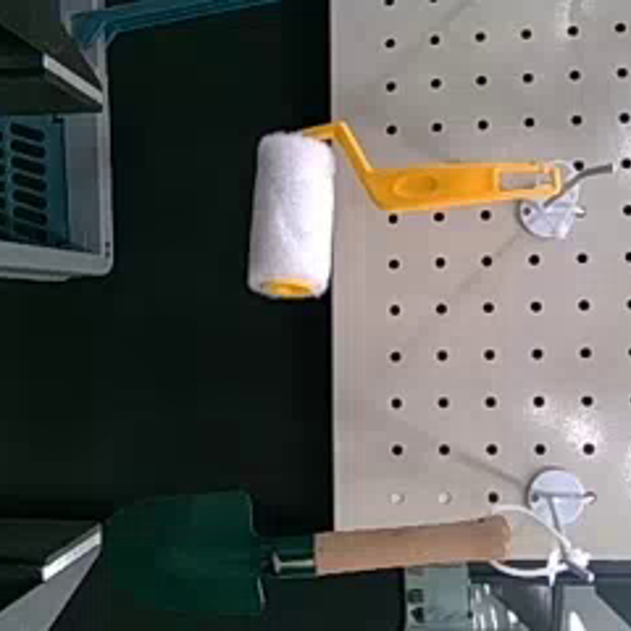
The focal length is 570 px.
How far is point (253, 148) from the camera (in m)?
0.395
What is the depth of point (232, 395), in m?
0.386
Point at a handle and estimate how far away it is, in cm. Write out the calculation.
Pixel: (385, 548)
Endpoints: (317, 554), (508, 536)
Apparent size = √((508 − 317)² + (554 − 536)²) = 192 px
True size ≈ 8.7 cm
Distance = focal length × true size ÷ apparent size = 570 × 8.7 ÷ 192 = 25.8 cm
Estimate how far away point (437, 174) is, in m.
0.280
